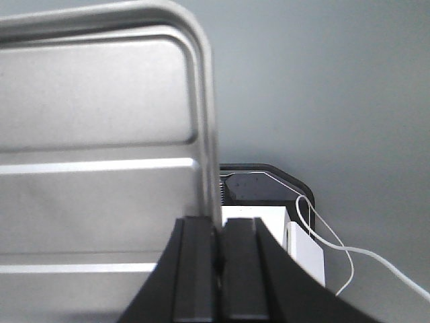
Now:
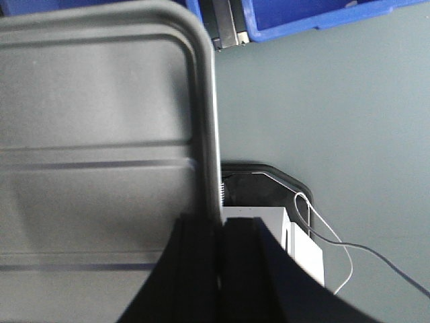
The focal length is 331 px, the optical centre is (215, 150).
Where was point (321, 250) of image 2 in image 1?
[322, 250]
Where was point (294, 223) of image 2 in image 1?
[295, 223]
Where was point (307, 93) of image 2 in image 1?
[310, 93]
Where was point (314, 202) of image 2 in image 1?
[315, 202]
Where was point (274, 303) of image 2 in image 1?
on the gripper
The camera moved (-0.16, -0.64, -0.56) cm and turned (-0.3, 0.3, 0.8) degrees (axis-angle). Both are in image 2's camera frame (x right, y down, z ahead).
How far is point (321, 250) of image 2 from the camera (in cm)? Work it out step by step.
Match in image 1: (322, 250)
Lens distortion: small
Without the rotation = (322, 250) rotated by (0.3, -0.3, -0.8) degrees = (321, 246)
Parallax in y = 246 - 250 = -4 px, too small to triangulate
Depth ≈ 125.7 cm
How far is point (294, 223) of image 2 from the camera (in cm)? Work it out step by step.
Match in image 1: (295, 223)
Lens distortion: small
Without the rotation = (295, 223) rotated by (0.3, -0.3, -0.8) degrees = (294, 220)
Parallax in y = 220 - 223 = -3 px, too small to triangulate
Depth ≈ 104.6 cm
